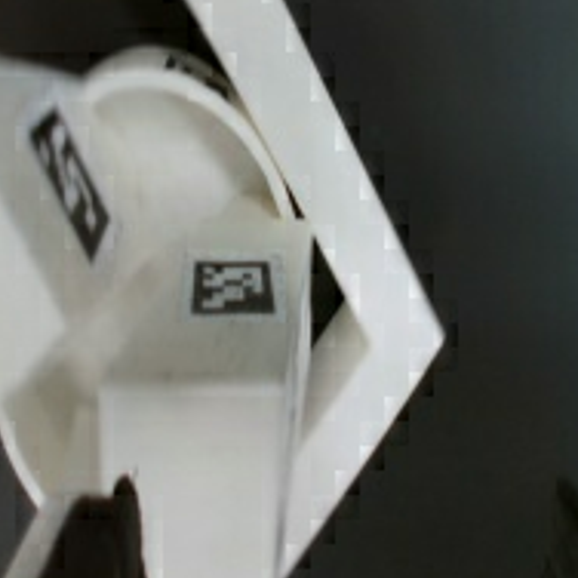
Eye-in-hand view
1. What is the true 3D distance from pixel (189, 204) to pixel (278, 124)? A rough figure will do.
~4 centimeters
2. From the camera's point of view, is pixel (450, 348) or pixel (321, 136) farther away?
pixel (450, 348)
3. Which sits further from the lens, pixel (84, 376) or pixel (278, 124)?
pixel (84, 376)
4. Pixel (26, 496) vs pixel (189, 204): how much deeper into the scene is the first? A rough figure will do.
~3 centimeters
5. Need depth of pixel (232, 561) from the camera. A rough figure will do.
~11 centimeters
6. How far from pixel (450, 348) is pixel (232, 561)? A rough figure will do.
~13 centimeters
